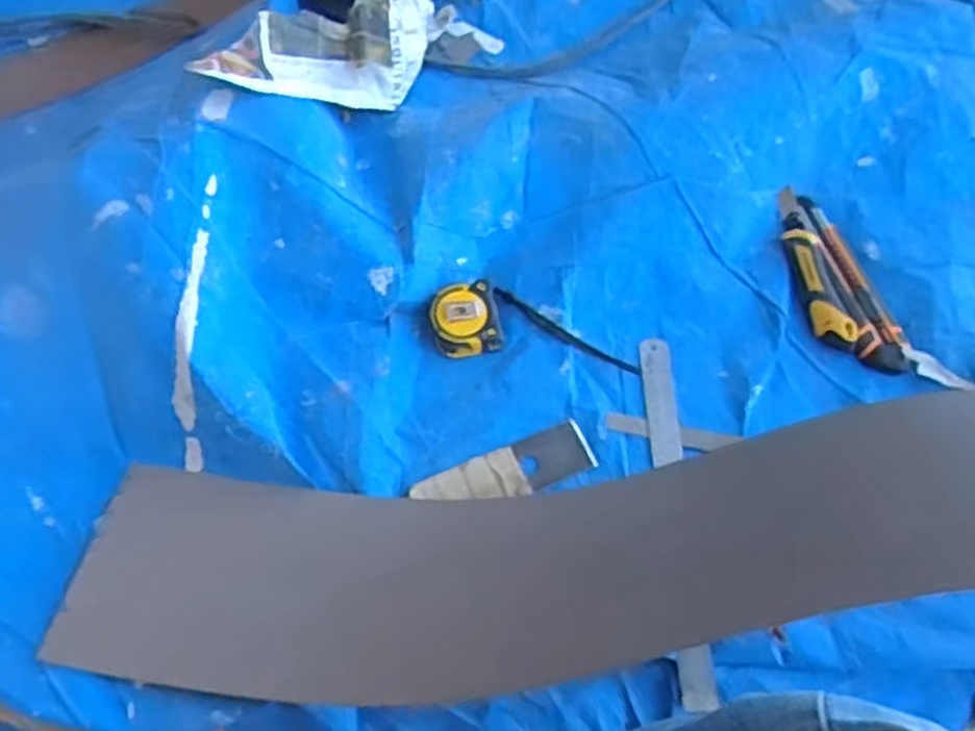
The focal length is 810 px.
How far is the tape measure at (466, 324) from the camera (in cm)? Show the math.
Edge pixels: (456, 283), (472, 357)
True size ≈ 7.0 cm
Size in pixels = √((472 − 456)² + (357 − 283)²) = 76 px
Distance from the camera = focal length × true size ÷ size in pixels = 810 × 7.0 ÷ 76 = 74.6 cm
